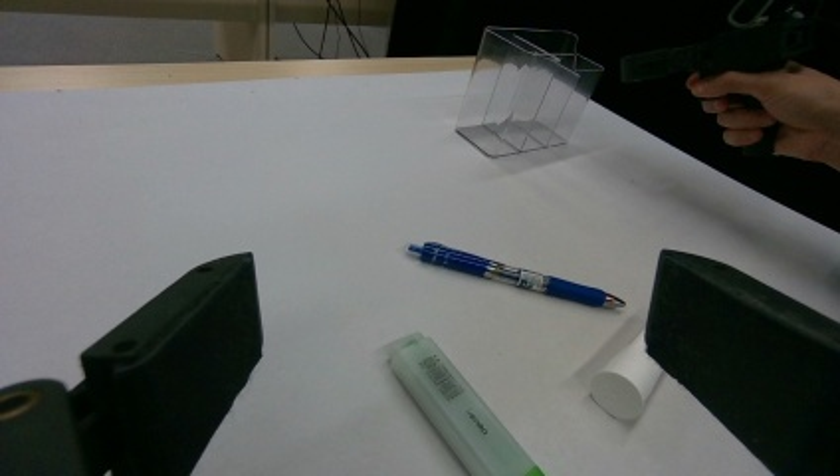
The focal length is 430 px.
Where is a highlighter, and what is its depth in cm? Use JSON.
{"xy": [482, 443], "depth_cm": 18.1}
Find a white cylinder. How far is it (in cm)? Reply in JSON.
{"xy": [623, 383], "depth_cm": 21.4}
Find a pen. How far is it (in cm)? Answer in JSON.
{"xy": [438, 254], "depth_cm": 27.9}
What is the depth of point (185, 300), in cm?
6.6
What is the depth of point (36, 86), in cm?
36.3
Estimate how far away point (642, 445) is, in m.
0.215
